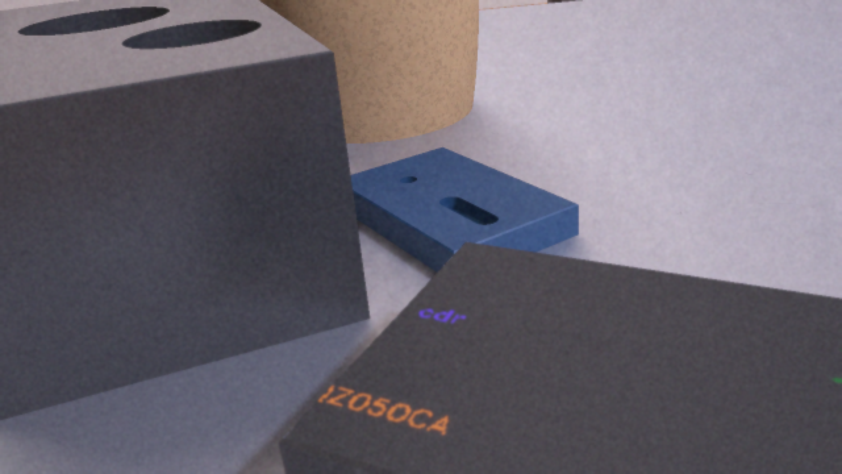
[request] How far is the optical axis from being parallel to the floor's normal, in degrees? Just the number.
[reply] 64
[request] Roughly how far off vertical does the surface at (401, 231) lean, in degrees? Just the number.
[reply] 1
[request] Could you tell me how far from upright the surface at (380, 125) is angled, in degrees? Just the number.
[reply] 10
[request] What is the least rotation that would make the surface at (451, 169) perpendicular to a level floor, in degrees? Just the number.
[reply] 90
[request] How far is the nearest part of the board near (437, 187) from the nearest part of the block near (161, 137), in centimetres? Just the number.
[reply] 1.2
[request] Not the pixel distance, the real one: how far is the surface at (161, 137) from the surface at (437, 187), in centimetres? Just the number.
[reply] 10.9
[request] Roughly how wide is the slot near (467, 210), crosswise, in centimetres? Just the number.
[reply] 0.8
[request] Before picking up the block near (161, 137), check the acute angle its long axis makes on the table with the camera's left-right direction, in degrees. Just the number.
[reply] 69
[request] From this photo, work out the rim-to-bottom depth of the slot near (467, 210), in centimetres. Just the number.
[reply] 0.5
